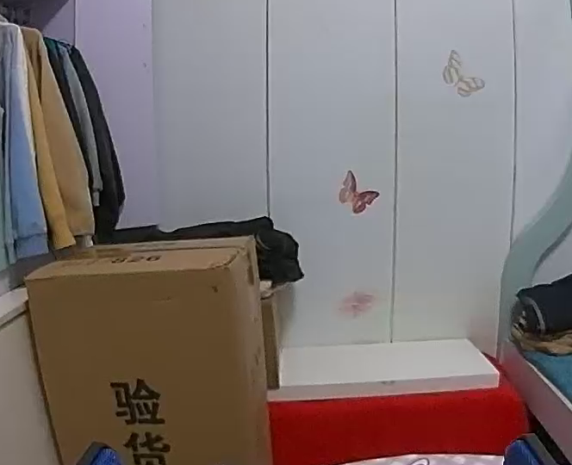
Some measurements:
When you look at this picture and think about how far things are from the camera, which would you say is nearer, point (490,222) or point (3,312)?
point (3,312)
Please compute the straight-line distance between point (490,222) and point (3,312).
1.44 m
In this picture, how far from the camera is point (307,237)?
1.69 m
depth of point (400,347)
1.66 m
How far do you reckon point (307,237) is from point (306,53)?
0.58 m
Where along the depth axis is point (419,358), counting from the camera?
1.56 m
